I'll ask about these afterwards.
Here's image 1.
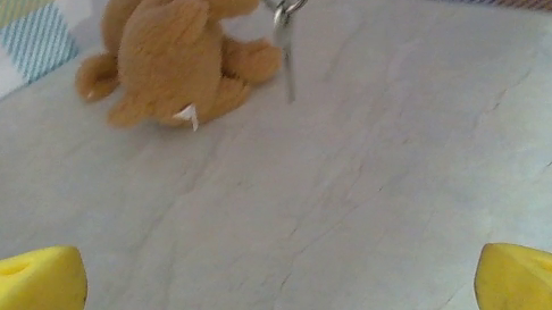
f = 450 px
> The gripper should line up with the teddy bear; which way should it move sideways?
Left
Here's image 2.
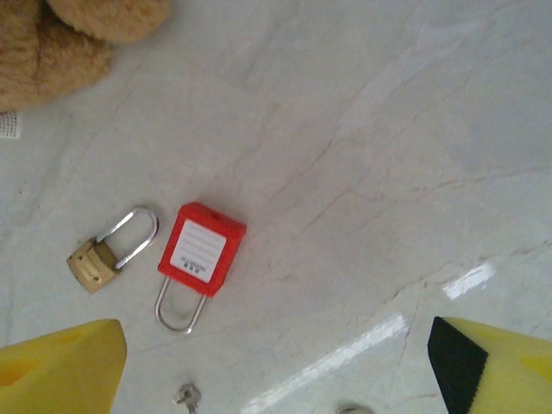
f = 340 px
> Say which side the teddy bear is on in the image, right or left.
Left
